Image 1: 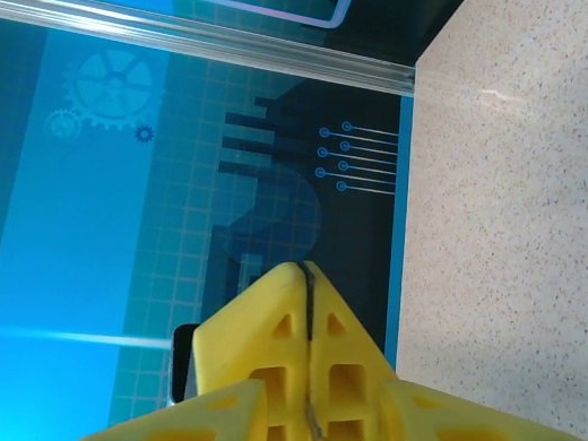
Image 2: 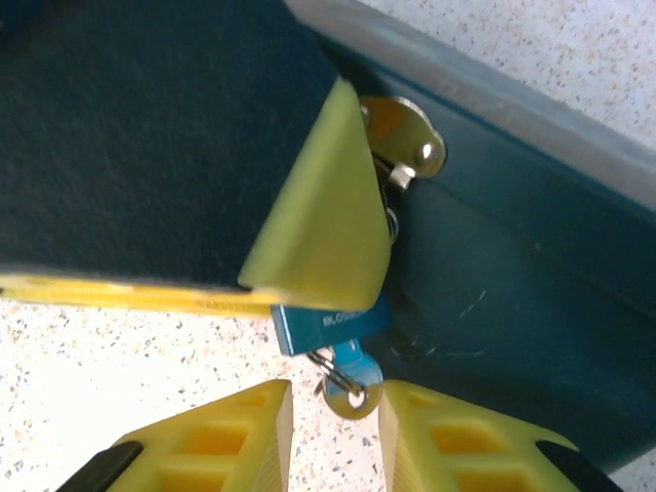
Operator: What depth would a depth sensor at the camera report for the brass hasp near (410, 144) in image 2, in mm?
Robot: 79 millimetres
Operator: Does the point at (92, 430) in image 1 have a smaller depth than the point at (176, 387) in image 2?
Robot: no
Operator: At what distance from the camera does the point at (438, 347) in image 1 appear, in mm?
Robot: 517 millimetres
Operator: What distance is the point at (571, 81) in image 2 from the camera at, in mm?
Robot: 242 millimetres
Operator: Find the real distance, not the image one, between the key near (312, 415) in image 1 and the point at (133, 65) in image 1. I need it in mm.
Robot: 765 millimetres
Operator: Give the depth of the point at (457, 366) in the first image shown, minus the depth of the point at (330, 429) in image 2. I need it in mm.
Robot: 275 millimetres
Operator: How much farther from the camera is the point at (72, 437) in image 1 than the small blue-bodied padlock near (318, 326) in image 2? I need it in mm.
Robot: 554 millimetres
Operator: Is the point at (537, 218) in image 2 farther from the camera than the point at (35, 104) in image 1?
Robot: no
